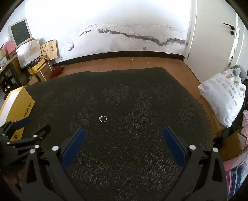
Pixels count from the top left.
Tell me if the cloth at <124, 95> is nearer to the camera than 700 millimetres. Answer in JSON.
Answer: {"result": true}
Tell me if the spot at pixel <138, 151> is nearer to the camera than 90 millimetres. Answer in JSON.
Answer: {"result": false}
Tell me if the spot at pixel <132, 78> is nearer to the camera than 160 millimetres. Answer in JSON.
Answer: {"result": false}
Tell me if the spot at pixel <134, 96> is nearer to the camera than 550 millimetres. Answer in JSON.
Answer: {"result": true}
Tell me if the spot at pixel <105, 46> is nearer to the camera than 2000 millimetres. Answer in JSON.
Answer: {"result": true}
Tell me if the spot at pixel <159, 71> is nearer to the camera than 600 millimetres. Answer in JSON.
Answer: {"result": true}
